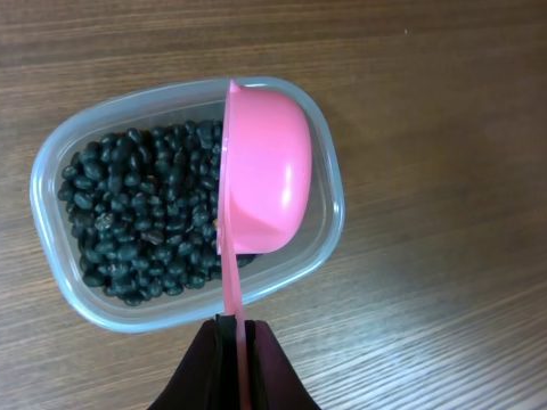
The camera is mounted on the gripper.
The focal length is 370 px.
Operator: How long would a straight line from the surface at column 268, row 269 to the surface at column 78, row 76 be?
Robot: roughly 17.6 centimeters
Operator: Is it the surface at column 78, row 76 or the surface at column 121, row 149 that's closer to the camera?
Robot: the surface at column 121, row 149
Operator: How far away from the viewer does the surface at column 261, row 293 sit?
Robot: roughly 20.3 centimeters
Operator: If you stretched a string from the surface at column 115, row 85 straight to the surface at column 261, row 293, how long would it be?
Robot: roughly 16.7 centimeters
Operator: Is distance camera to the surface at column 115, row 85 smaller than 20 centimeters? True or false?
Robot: false
